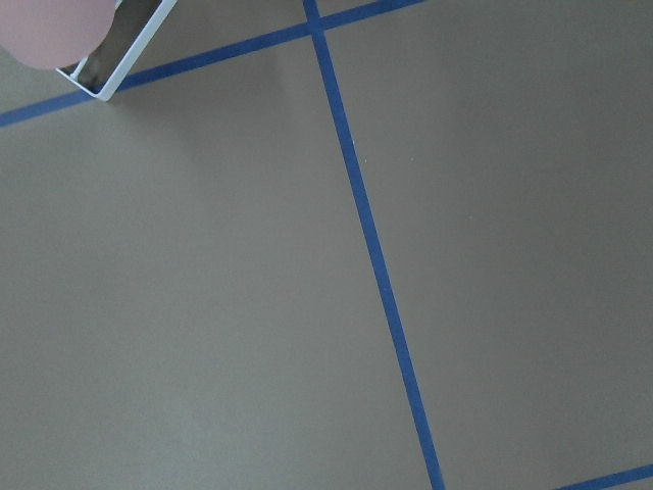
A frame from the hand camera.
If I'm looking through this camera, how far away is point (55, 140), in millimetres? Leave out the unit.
370
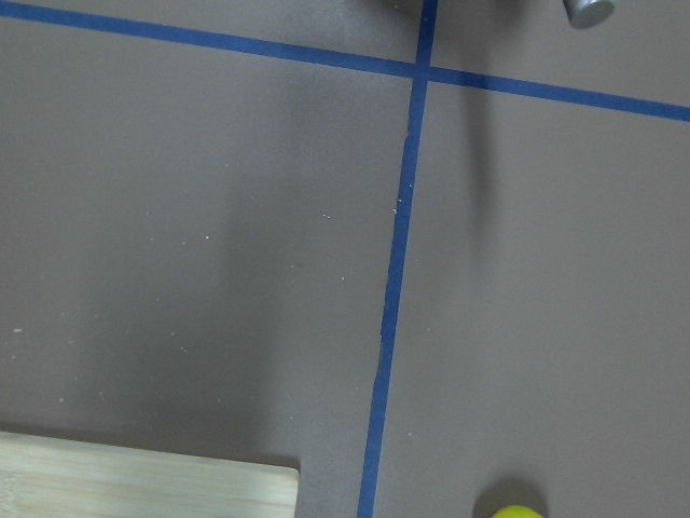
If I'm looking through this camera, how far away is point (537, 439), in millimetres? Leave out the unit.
328
